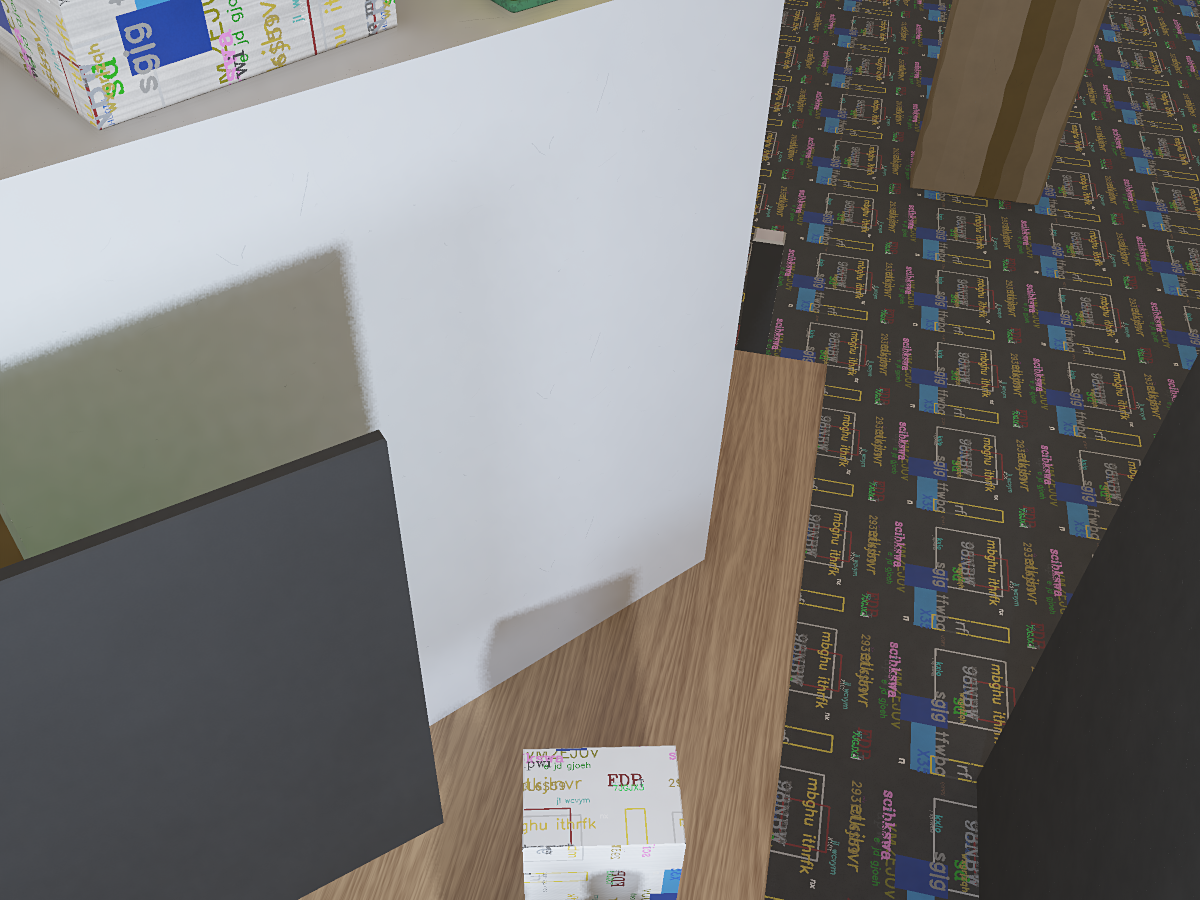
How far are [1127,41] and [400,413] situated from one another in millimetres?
3739

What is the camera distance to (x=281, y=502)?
441 mm

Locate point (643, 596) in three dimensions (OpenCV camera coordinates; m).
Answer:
(0.039, 0.130, 0.988)

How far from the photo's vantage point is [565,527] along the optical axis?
0.84 m

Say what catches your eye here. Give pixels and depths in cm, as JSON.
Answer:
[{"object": "box", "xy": [602, 823], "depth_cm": 65.8}]

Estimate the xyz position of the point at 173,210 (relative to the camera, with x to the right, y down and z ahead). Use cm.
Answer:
(-19.0, -10.6, 49.6)

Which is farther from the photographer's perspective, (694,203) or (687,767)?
(687,767)

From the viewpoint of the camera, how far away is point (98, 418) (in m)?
0.53

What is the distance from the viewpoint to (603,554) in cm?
90.3

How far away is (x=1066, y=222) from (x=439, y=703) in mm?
2505

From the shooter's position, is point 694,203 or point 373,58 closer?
point 373,58

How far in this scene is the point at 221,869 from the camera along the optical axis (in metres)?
0.58

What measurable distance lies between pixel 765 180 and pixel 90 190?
2.65 metres

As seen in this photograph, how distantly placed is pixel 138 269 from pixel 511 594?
1.388ft

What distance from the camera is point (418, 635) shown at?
80.6 cm

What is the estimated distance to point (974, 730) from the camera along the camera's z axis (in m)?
1.79

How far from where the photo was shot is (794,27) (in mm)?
3649

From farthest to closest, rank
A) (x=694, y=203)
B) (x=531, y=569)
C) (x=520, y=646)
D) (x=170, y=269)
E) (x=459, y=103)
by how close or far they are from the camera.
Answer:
1. (x=520, y=646)
2. (x=531, y=569)
3. (x=694, y=203)
4. (x=459, y=103)
5. (x=170, y=269)
